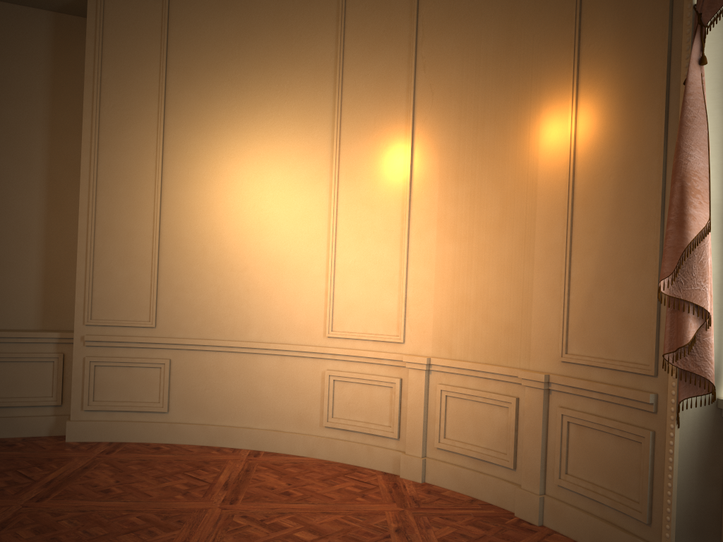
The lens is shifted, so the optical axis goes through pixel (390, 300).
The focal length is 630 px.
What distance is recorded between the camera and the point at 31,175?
18.1 ft

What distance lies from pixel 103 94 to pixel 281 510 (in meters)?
3.76

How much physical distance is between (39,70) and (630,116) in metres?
5.03

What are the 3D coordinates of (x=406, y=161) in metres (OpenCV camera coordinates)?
(0.12, -1.03, 4.65)

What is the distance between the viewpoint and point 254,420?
204 inches

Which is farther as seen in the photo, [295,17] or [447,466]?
[295,17]

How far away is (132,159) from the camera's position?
17.3 feet

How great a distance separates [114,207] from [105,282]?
2.07ft

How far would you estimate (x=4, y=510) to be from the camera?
3545mm

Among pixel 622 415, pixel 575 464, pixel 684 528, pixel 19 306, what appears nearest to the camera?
pixel 684 528

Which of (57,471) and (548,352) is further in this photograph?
(57,471)

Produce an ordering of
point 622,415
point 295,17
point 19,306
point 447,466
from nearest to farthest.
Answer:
point 622,415
point 447,466
point 295,17
point 19,306

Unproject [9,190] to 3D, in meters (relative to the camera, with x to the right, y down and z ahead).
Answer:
(-3.32, -0.96, 5.46)

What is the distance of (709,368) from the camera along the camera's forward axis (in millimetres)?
2754

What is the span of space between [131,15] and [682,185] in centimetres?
468

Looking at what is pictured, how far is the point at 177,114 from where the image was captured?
528cm

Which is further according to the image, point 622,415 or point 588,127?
point 588,127

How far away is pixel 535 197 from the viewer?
3846 mm

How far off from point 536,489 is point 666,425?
103cm

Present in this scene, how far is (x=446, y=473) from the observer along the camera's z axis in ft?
14.1

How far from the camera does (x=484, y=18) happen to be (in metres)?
4.23

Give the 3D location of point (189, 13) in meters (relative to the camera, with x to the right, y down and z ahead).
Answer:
(-1.69, -2.42, 5.28)

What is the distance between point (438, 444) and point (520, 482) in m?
0.69
